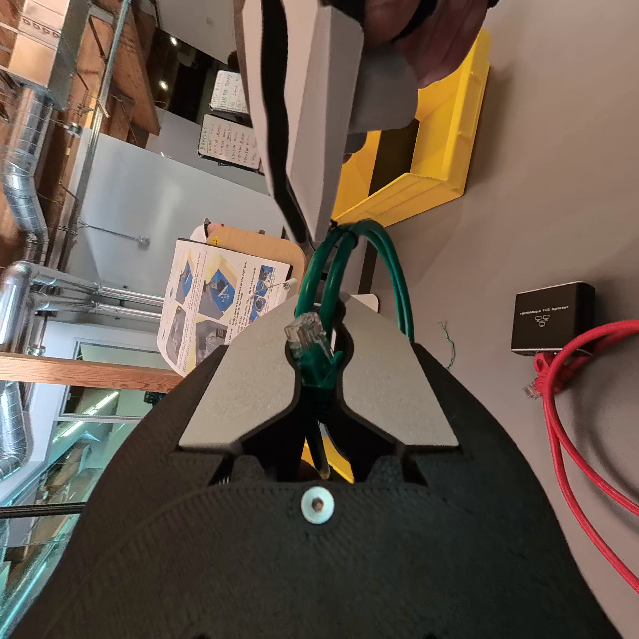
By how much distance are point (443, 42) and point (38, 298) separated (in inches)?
142.35

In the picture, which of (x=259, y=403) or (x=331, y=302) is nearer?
(x=259, y=403)

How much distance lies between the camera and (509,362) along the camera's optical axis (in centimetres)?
27.4

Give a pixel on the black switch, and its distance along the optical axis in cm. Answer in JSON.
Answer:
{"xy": [553, 318], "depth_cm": 22.4}

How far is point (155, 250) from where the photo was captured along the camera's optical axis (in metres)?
4.095

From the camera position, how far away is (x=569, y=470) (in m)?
0.216

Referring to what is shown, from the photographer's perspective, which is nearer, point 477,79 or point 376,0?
point 376,0

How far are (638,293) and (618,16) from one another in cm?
26.3

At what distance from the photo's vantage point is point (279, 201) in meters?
0.117

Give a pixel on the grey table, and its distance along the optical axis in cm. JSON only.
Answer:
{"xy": [553, 173], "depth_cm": 27.0}

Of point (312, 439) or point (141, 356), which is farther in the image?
point (141, 356)

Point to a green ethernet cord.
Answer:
[397, 276]

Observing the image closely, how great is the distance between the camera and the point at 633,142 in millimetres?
219

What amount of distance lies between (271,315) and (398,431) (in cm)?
6.5

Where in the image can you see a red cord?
[568, 447]

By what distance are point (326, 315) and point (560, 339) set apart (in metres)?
0.219

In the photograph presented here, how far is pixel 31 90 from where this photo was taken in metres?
2.338

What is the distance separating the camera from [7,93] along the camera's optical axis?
2668 mm

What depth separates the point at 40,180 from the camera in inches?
126.48

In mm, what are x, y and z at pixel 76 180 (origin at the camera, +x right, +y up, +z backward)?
(-3273, 1866, -3609)

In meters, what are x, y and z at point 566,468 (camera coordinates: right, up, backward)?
(0.201, -0.122, -0.219)
